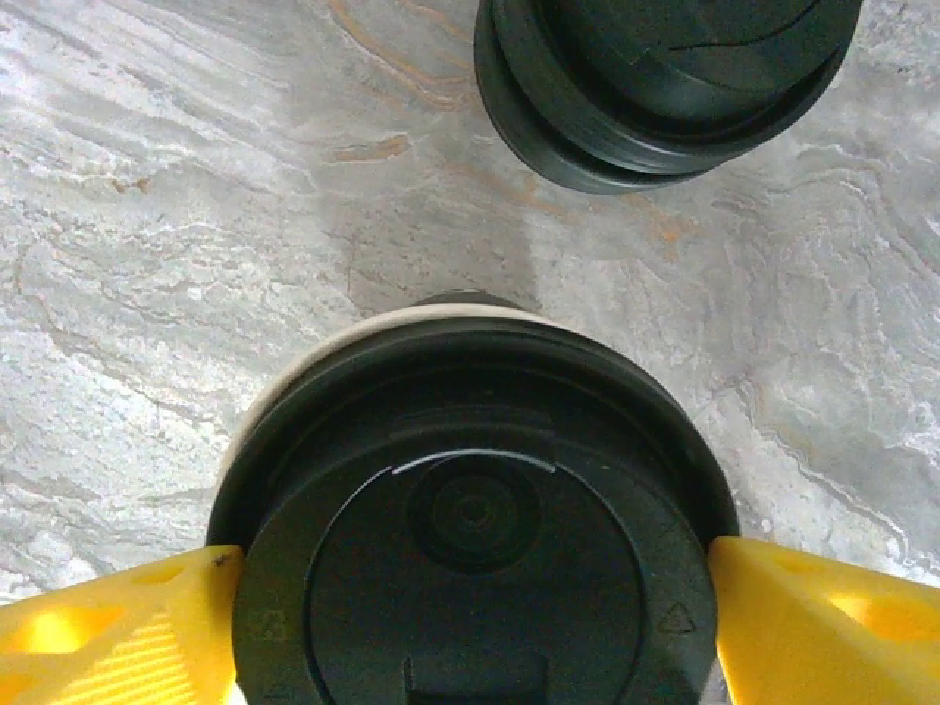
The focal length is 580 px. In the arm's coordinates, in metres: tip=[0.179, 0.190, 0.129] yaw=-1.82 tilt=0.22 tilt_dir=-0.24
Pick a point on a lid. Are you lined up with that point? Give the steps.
Lid: pixel (470, 558)
Spot straight below the gripper: (478, 570)
Offset right in the picture ≈ -0.001 m
Offset up in the picture ≈ 0.009 m
Picture right, in the arm's axes = (cos(yaw), sin(yaw)) = (cos(-1.82), sin(-1.82)) = (-0.247, -0.969)
Picture up, in the arm's axes = (-sin(yaw), cos(yaw)) = (0.969, -0.247)
Move = offset right · picture right + offset up · picture up = -0.001 · (-0.247, -0.969) + 0.009 · (0.969, -0.247) = (0.009, -0.001) m
Target = tip + move = (0.179, 0.190) + (0.009, -0.001) = (0.188, 0.189) m
Distance to move = √(0.009² + (-0.001)²) = 0.009 m
Lined up (within 0.02 m)? 0.009 < 0.02, so yes
